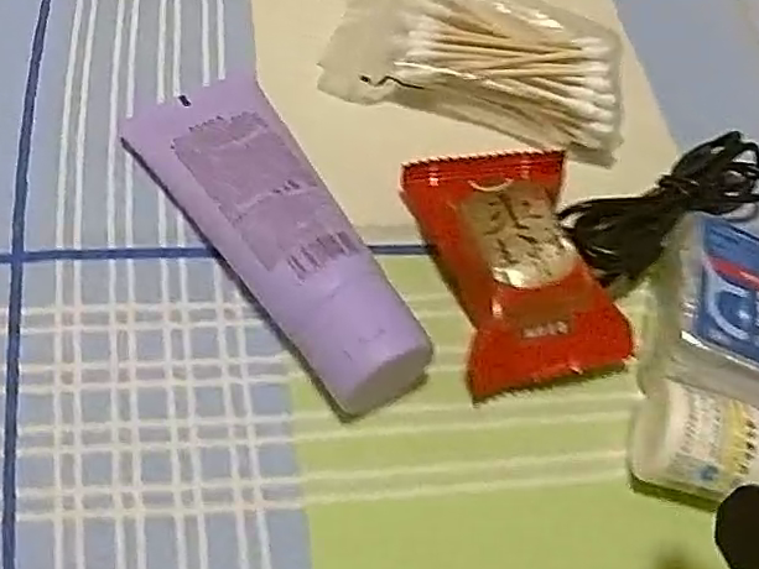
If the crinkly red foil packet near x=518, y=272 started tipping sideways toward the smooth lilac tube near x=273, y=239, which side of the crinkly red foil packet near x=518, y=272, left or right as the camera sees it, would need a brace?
Left.

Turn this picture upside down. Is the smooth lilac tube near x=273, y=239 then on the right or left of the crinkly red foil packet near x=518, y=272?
Right.

